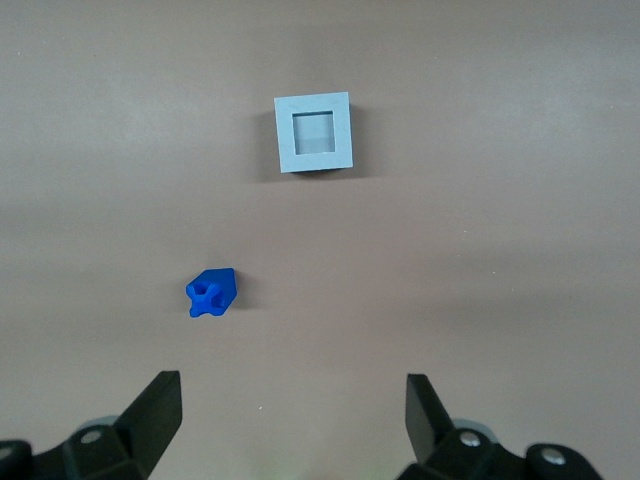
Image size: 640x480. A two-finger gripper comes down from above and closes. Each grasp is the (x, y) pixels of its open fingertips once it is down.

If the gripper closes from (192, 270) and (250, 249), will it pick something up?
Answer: No

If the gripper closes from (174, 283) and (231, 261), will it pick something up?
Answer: No

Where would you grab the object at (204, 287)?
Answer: [[179, 295], [239, 294]]

